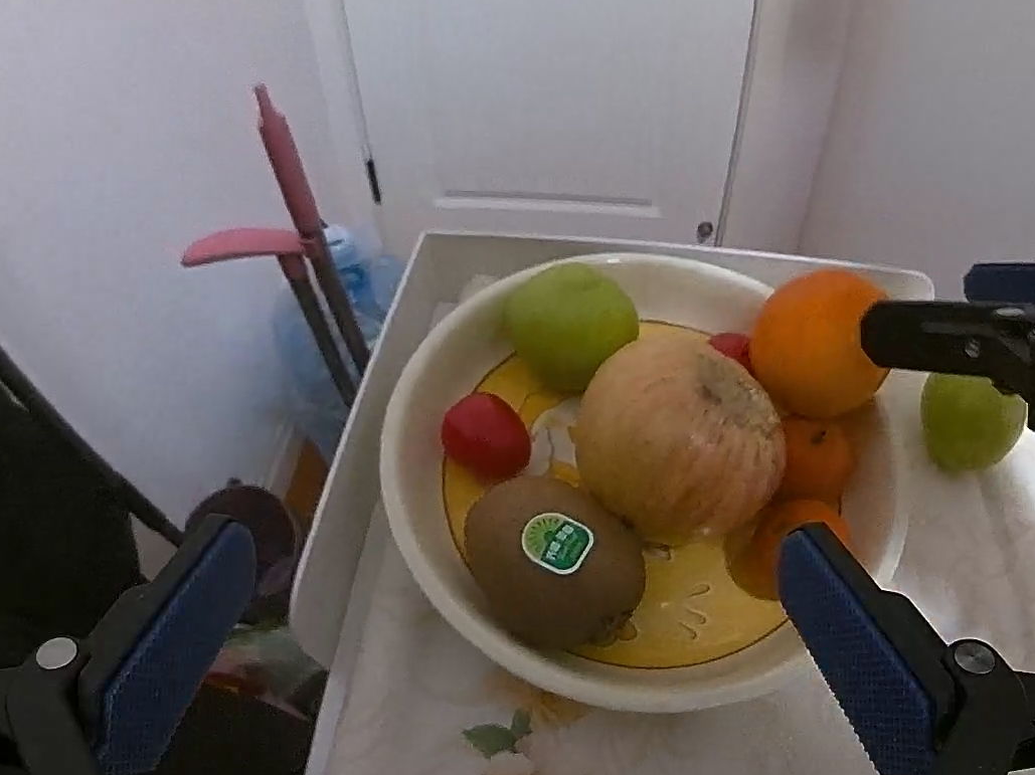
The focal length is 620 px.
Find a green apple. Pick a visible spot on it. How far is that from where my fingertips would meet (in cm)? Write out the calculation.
Where the fingertips would meet: at (519, 509), depth: about 13.1 cm
Green apple: at (570, 318), depth: about 23.5 cm
Ahead = object depth - fingertip depth = 23.5 - 13.1 = 10.4 cm
Right of the fingertips: about 1.9 cm
Down from the fingertips: about -4.6 cm
Total distance = sqrt(ahead^2 + right^2 + down^2) = sqrt(10.4^2 + 1.9^2 + (-4.6)^2) = 11.5 cm
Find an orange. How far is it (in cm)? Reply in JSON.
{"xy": [811, 363], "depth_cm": 20.0}
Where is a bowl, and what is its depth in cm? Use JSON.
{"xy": [676, 291], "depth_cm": 28.1}
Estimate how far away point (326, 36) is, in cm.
102.4
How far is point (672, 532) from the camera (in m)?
0.182
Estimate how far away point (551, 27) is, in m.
0.999
